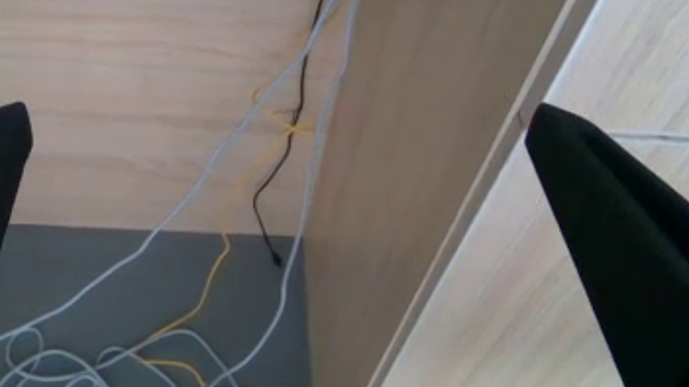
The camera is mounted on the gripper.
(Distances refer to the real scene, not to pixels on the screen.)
Tell me the distance between point (264, 75) and point (116, 44). 24.1 cm
Checking: how far is point (209, 124) from my camera right now? 111.8 cm
What is the depth value of point (136, 42)? 97.2 cm
Next, the distance between point (209, 124) and point (136, 42). 20.6 cm
